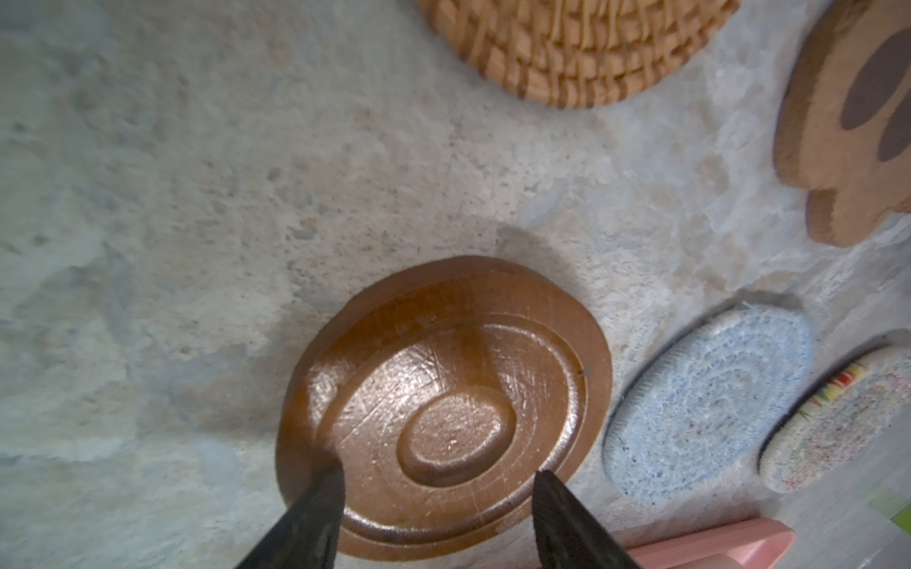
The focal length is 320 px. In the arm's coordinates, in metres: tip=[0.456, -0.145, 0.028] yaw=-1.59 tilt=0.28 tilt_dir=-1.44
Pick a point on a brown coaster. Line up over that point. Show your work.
Brown coaster: pixel (450, 386)
Going straight down, the gripper lands at: (429, 459)
Gap right in the image ≈ 0.006 m
Gap up in the image ≈ 0.027 m
Image right, in the arm's axes = (cos(yaw), sin(yaw)) = (cos(-1.59), sin(-1.59)) = (-0.019, -1.000)
Image up, in the arm's axes = (-sin(yaw), cos(yaw)) = (1.000, -0.019)
Move = gap right × image right + gap up × image up = 0.006 × (-0.019, -1.000) + 0.027 × (1.000, -0.019) = (0.027, -0.007) m
Goal = tip + move = (0.456, -0.145) + (0.027, -0.007) = (0.483, -0.152) m
Distance to move = √(0.027² + (-0.007)²) = 0.028 m
Lined up to begin with (within 0.02 m)? 0.028 ≥ 0.02, so no
